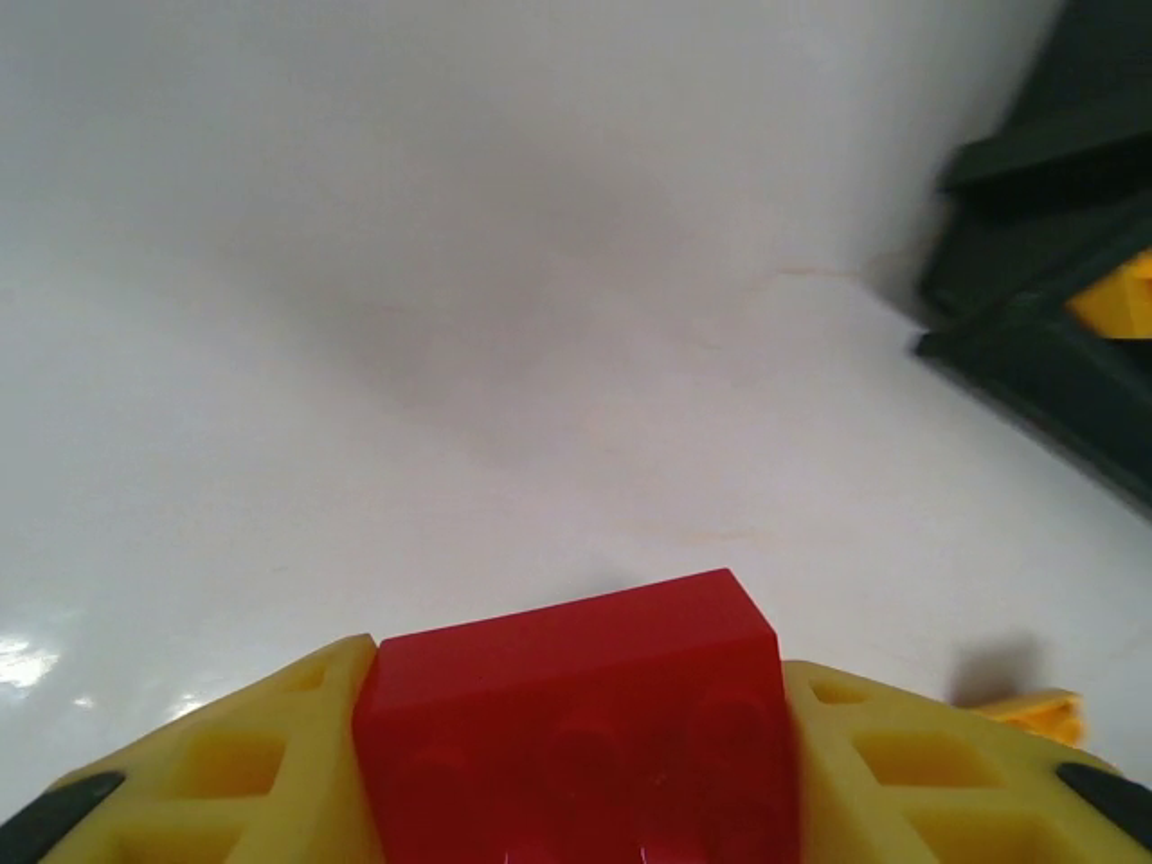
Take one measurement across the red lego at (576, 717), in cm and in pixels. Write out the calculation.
Real size ≈ 4.5 cm
Opposite edges: (353, 717), (787, 717)
Apparent size = 787 - 353 = 434 px
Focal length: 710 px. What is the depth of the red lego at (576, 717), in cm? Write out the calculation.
Distance from the camera = focal length * real size / apparent size = 710 * 4.5 / 434 = 7.4 cm
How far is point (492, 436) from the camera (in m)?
0.167
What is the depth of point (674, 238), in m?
0.174
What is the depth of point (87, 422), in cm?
14.3
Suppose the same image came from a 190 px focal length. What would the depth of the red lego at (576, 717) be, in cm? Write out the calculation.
Distance from the camera = focal length * real size / apparent size = 190 * 4.5 / 434 = 2.0 cm
